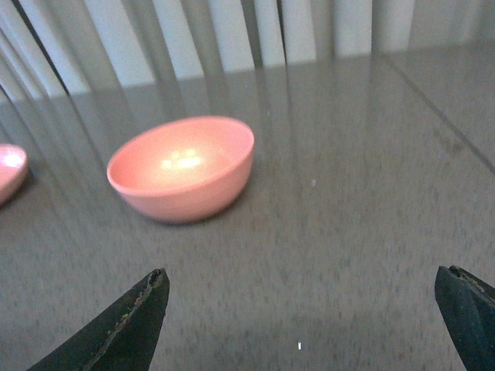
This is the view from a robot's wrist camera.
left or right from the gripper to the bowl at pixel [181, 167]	Left
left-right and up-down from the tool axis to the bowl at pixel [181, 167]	10.2 centimetres to the left, 8.1 centimetres down
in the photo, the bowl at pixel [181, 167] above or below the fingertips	Above
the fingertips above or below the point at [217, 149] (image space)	Below
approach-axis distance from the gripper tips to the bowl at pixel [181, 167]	26.0 centimetres
